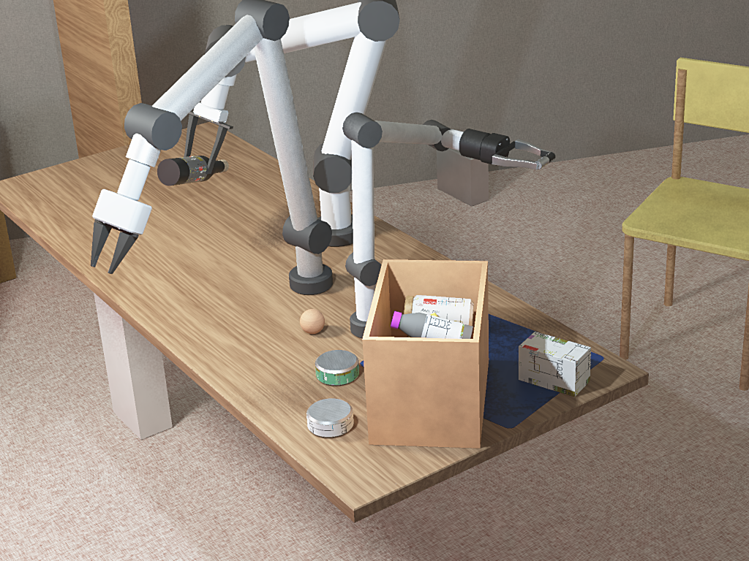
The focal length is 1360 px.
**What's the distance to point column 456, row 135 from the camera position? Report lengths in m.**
2.95 meters.

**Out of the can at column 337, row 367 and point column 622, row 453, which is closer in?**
The can at column 337, row 367.

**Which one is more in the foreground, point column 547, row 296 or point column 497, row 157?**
Point column 497, row 157.

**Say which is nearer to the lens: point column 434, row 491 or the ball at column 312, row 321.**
The ball at column 312, row 321.

